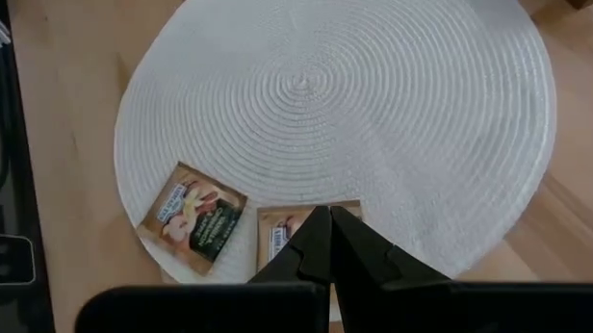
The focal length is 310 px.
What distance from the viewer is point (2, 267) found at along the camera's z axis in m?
0.23

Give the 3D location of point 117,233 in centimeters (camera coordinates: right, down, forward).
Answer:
(-14.5, 5.4, 25.6)

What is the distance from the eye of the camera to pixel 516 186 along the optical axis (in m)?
0.20

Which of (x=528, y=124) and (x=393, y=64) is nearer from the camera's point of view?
(x=528, y=124)

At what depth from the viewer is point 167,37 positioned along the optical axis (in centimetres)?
33.0

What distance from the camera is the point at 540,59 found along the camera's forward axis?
223 mm

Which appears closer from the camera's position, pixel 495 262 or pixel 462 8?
pixel 495 262

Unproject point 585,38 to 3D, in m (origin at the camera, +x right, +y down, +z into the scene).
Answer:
(0.212, -0.094, 0.222)

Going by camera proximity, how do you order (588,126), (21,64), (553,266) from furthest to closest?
(21,64)
(588,126)
(553,266)

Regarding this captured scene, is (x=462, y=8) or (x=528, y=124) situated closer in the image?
(x=528, y=124)

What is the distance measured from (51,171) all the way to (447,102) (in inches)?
14.04

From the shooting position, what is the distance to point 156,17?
351mm

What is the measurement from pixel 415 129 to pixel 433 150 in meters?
0.02

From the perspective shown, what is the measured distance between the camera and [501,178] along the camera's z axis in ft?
0.65

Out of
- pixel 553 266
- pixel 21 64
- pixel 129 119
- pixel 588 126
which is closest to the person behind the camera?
pixel 553 266

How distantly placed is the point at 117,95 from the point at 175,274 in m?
0.20

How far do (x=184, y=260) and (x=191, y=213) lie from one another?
0.04 metres

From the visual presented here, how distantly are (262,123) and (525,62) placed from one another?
20.5 centimetres

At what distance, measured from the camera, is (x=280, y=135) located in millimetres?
252

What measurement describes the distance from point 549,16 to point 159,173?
33.7 cm

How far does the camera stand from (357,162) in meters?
0.23

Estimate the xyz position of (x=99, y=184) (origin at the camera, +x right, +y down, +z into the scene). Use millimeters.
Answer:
(-175, 16, 280)

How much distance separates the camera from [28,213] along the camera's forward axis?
284 millimetres
